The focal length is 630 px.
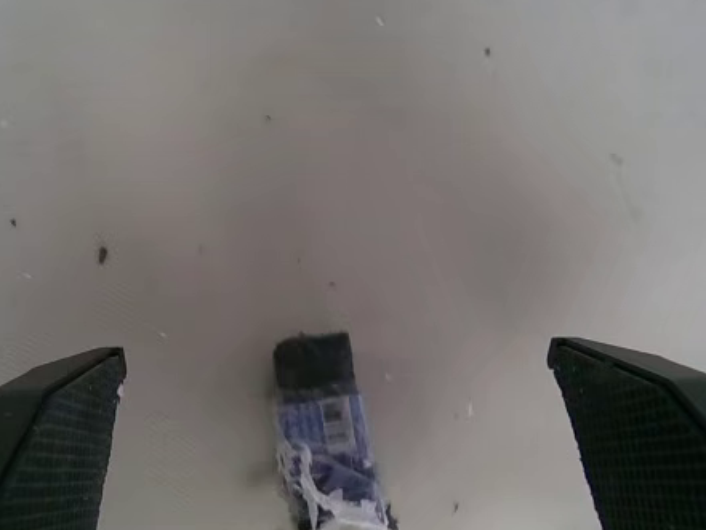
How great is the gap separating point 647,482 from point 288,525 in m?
0.07

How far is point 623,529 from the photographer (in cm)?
8.4

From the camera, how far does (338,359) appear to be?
12.7 cm

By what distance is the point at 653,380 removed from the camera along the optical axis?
8.0 cm

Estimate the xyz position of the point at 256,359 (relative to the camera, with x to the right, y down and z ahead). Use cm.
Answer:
(-2.1, 2.0, 13.4)

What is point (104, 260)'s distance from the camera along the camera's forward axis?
133 millimetres

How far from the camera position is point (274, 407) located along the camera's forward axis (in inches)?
5.19

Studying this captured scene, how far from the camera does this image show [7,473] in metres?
0.06

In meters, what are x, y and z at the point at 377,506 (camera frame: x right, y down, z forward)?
(0.004, 0.045, 0.115)

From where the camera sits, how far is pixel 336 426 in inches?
4.69

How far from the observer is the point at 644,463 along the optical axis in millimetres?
80

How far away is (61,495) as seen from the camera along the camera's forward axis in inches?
2.76

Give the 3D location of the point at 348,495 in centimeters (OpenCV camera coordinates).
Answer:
(-0.1, 4.2, 11.4)
